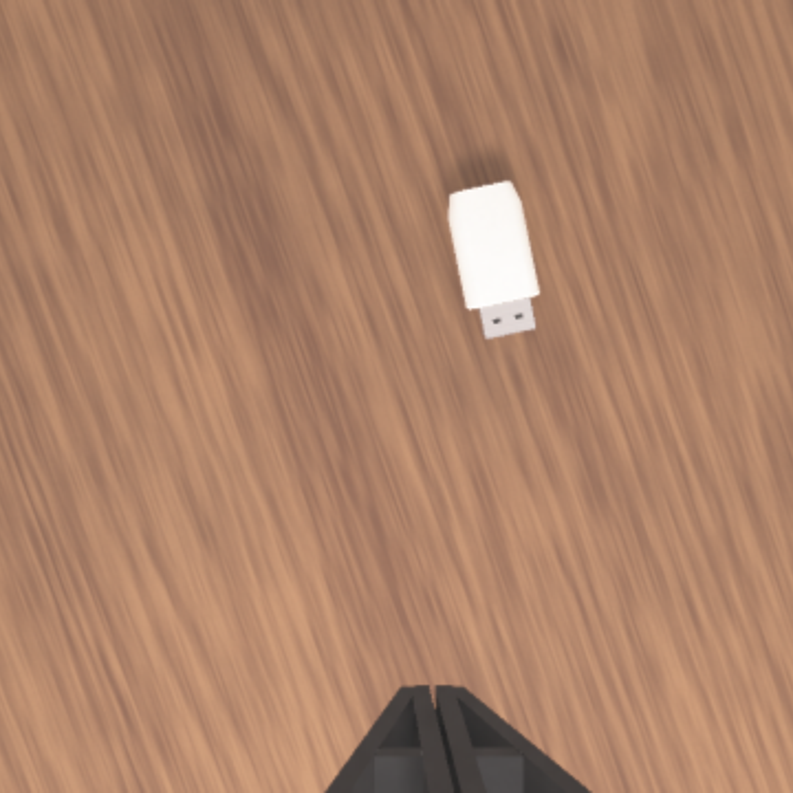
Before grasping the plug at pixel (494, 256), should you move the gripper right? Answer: Yes
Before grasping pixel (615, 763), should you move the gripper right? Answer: Yes
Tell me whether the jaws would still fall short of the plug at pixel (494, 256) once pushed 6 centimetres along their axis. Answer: Yes
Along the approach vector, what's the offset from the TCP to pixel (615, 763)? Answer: 0.150 metres
